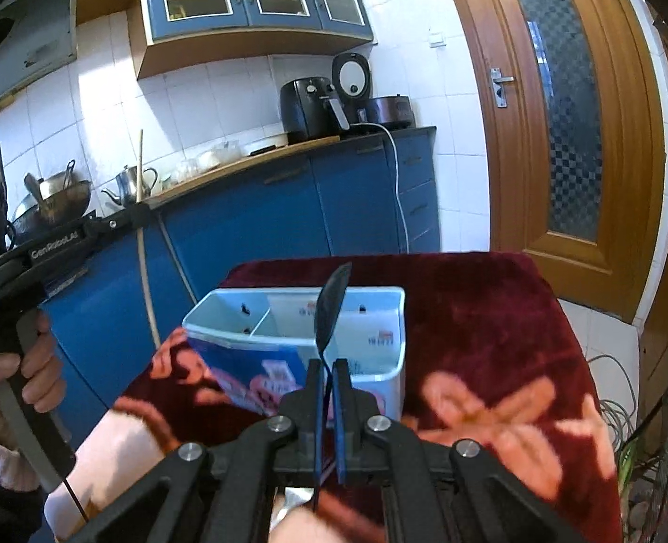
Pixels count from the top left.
Calculate the distance from the spot at pixel (546, 318) to the spot at pixel (452, 475). Report lengths in mm. -> Approximately 310 mm.
Farther one, the spot at pixel (486, 144) or the spot at pixel (452, 475)? -> The spot at pixel (486, 144).
Tell me if the spot at pixel (470, 126) is beyond 2400 mm from the camera. -> Nope.
Depth estimate for the spot at pixel (546, 318), please. Report lengths in mm. -> Approximately 274 mm.
Looking at this photo, what's the depth of the spot at pixel (535, 96), in mm? -> Approximately 796 mm.
